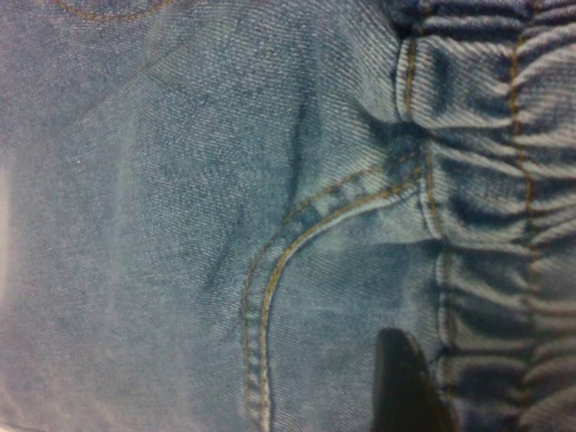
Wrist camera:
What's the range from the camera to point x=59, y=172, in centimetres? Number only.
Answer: 18.4
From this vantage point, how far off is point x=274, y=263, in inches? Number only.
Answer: 5.9
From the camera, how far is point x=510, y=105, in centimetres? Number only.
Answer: 11.6
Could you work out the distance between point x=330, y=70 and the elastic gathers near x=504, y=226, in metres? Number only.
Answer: 0.054
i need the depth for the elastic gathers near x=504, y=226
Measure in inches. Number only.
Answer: 4.8
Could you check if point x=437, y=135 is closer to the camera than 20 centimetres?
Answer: Yes.
